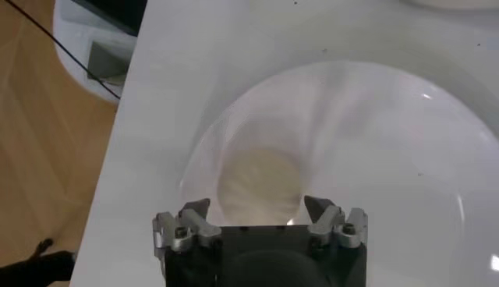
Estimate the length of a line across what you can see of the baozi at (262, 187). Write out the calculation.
True size ~ 8.3 cm
Edges: (217, 187), (301, 187)
Apparent size = 301 - 217 = 84 px
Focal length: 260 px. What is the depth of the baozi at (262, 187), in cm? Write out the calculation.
Depth = focal length * true size / apparent size = 260 * 8.3 / 84 = 25.7 cm
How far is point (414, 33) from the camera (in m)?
0.261
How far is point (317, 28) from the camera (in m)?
0.268
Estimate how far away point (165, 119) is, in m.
0.275
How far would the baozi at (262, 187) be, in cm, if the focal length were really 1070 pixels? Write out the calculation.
Depth = focal length * true size / apparent size = 1070 * 8.3 / 84 = 105.7 cm
